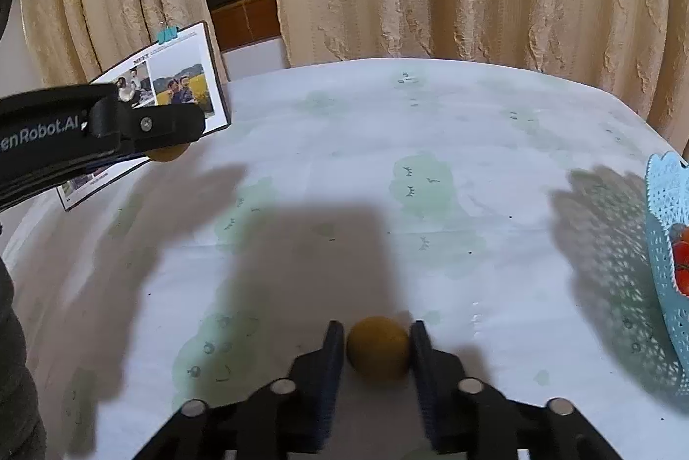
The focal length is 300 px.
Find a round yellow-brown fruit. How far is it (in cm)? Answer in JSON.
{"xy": [378, 349], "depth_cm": 10.7}
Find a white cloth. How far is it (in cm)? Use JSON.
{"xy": [426, 170], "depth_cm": 20.5}
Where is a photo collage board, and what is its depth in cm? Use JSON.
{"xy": [182, 81], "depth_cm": 25.5}
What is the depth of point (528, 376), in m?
0.109
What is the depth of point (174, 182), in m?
0.238
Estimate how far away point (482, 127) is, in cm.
24.5
